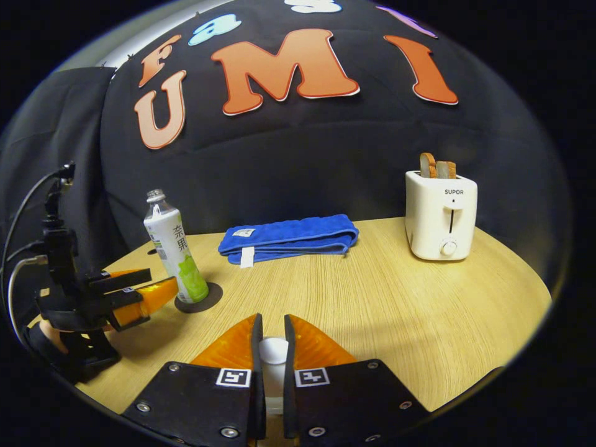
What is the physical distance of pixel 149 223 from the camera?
210mm

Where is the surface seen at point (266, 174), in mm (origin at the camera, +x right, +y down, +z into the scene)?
(-87, -158, 540)

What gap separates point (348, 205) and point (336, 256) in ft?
0.68

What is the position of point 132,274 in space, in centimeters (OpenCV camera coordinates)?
(-23.2, 8.2, 20.2)

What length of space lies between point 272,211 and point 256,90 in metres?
0.41

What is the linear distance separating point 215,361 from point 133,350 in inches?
9.68

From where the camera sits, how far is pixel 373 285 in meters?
0.29

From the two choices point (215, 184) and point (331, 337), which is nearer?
point (331, 337)

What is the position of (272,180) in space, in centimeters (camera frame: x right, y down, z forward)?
(-6.9, -13.7, 54.8)

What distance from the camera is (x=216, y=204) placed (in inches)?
23.73

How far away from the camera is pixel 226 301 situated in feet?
0.95

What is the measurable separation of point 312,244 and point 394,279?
195mm

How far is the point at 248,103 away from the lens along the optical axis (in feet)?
1.46

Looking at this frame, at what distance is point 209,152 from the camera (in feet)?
1.72

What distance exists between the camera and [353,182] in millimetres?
517

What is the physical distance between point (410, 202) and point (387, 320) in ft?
0.99

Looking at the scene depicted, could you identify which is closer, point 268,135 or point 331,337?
point 331,337

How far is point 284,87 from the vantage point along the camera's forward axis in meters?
0.41

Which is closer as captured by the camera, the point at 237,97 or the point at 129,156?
the point at 237,97

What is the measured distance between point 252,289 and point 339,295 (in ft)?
0.49

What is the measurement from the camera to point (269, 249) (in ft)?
1.48

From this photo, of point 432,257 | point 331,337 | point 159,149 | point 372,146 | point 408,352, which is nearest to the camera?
point 408,352

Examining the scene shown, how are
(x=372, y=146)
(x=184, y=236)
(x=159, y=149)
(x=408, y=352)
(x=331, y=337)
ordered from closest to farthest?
(x=408, y=352) → (x=331, y=337) → (x=184, y=236) → (x=372, y=146) → (x=159, y=149)
